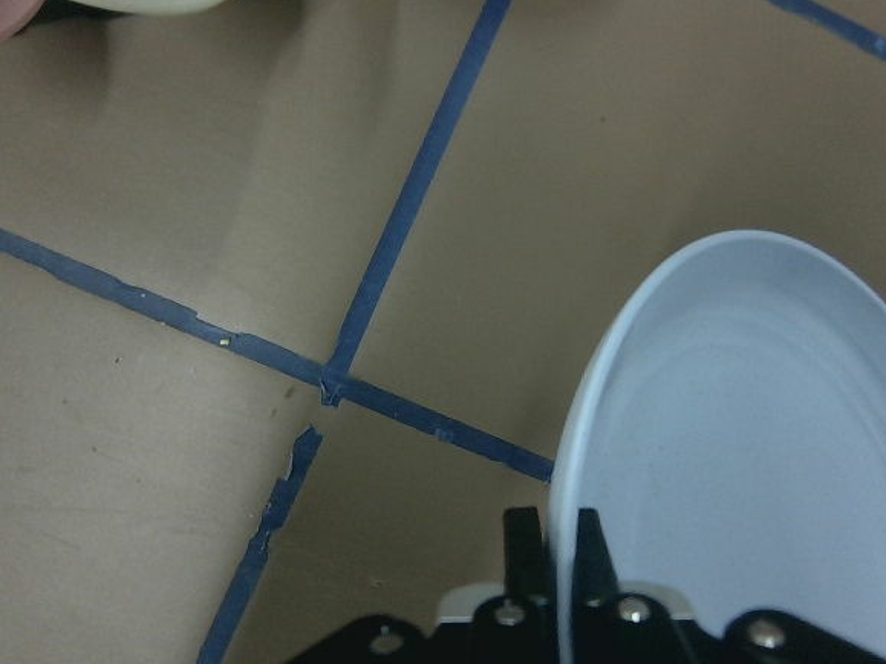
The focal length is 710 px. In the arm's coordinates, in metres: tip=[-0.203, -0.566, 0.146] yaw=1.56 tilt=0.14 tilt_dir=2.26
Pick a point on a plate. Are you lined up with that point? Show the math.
Plate: pixel (767, 442)
Going straight down, the gripper lands at: (487, 426)
Error right in the image ~ 0.077 m
Error up in the image ~ 0.011 m (measured parallel to the ground, though from here the point appears below the landing spot)
Image right, in the arm's axes = (cos(yaw), sin(yaw)) = (cos(1.56), sin(1.56)) = (0.011, 1.000)
Image up, in the arm's axes = (-sin(yaw), cos(yaw)) = (-1.000, 0.011)
Move = error right * image right + error up * image up = 0.077 * (0.011, 1.000) + 0.011 * (-1.000, 0.011) = (-0.010, 0.077) m
New position = tip + move = (-0.203, -0.566) + (-0.010, 0.077) = (-0.213, -0.489) m
Distance to move = sqrt((-0.010)**2 + 0.077**2) = 0.078 m
Lined up (within 0.02 m)? 0.078 >= 0.02, so no
